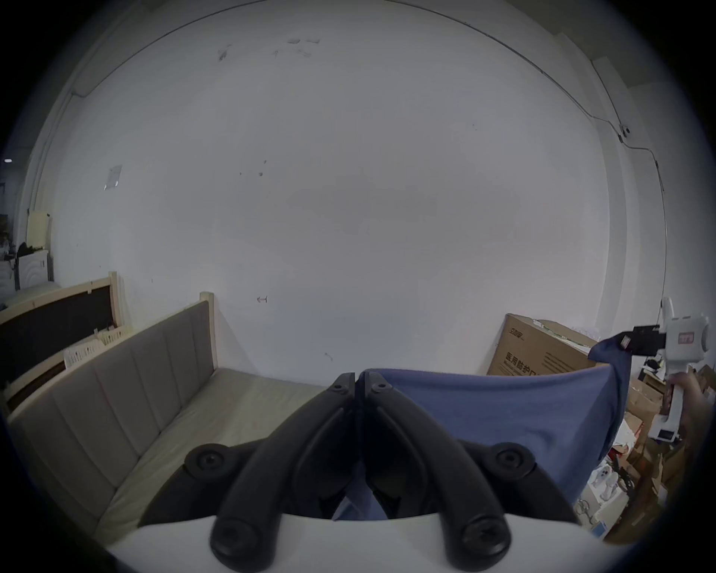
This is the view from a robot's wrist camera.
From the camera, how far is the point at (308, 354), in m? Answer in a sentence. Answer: The estimated depth of the point at (308, 354) from the camera is 0.942 m.
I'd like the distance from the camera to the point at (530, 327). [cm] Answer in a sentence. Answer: From the viewpoint of this photo, the point at (530, 327) is 80.6 cm away.
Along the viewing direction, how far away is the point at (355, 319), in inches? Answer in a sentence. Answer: The point at (355, 319) has a depth from the camera of 36.4 in.
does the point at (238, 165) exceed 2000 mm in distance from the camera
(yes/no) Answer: No.
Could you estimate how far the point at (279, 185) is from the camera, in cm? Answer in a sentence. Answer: The point at (279, 185) is at a depth of 79.3 cm.
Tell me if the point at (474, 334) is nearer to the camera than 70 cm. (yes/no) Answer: No.
